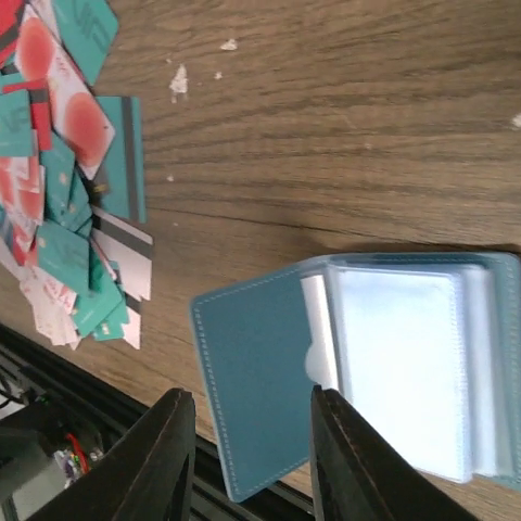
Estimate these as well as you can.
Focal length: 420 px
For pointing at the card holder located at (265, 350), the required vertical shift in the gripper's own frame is down.
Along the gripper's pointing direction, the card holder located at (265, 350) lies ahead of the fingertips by 8.6 centimeters.
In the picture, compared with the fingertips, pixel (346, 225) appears higher.
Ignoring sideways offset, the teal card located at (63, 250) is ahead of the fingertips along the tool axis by 26.6 centimeters.
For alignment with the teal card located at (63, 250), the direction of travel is left.
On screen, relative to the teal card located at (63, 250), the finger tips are lower.
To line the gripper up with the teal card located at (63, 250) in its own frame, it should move 16.5 centimeters left and 7.7 centimeters down.
